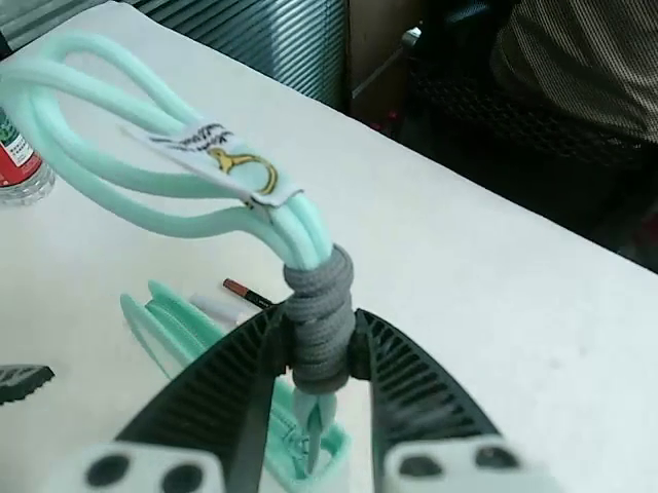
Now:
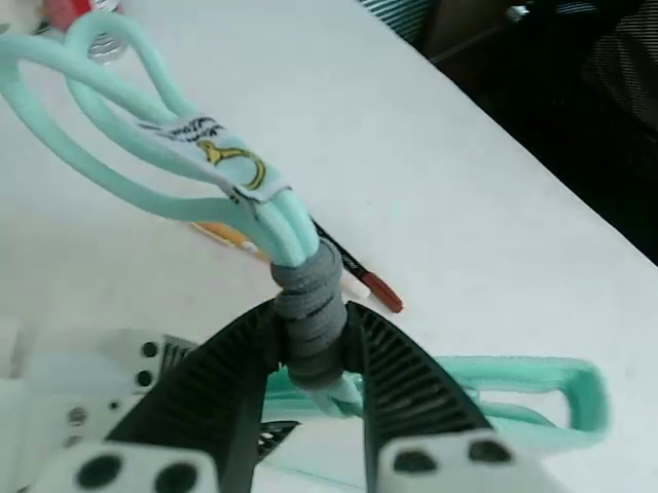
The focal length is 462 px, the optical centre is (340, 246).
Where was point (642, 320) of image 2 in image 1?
[549, 288]
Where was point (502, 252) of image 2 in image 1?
[409, 270]
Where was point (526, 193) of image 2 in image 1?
[416, 209]
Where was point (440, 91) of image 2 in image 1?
[314, 144]
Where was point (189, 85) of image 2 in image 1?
[79, 217]
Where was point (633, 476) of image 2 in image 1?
[584, 433]
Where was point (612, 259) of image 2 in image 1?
[507, 241]
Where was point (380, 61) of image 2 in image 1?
[253, 134]
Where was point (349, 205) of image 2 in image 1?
[259, 277]
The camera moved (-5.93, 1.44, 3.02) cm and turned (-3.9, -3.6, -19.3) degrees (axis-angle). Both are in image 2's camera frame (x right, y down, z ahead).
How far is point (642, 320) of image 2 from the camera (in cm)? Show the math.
Match in image 1: (549, 288)
Lens distortion: small
Corrected for the turn = (549, 288) rotated by (3.9, 3.6, 19.3) degrees = (561, 331)
Parallax in x = 561 - 642 = -81 px
Pixels from centre = 561 - 340 = 221 px
Depth = (focal length × move right - pixels from centre × move ahead) / parallax = (462 × (-5.93) - 221 × 3.02) / (-81) = (-2739.66 - 667.42) / (-81) = -3407.08 / (-81) = 42.1 cm
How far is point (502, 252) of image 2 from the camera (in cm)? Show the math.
Match in image 1: (409, 270)
Lens distortion: small
Corrected for the turn = (409, 270) rotated by (3.9, 3.6, 19.3) degrees = (432, 266)
Parallax in x = 432 - 502 = -70 px
Pixels from centre = 432 - 340 = 92 px
Depth = (focal length × move right - pixels from centre × move ahead) / parallax = (462 × (-5.93) - 92 × 3.02) / (-70) = (-2739.66 - 277.84) / (-70) = -3017.5 / (-70) = 43.1 cm
